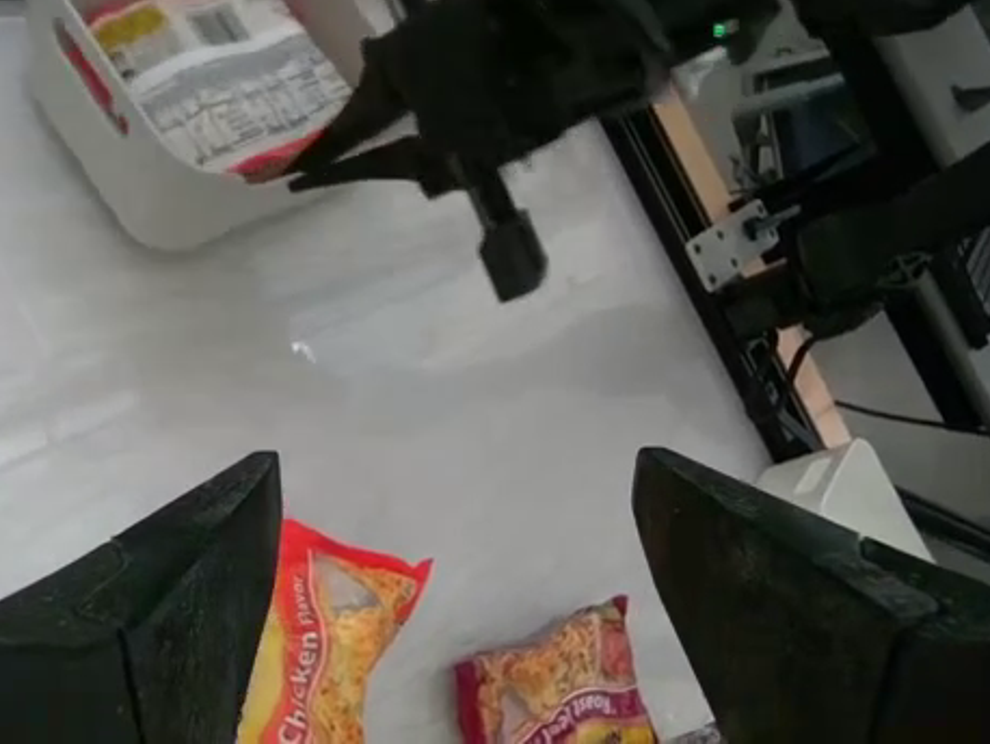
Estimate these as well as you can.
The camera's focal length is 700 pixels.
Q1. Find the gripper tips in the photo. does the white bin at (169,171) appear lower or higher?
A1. higher

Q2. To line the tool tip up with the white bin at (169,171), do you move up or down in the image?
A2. up

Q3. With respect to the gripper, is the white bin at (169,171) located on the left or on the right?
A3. left

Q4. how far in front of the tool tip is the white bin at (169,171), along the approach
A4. ~200 mm

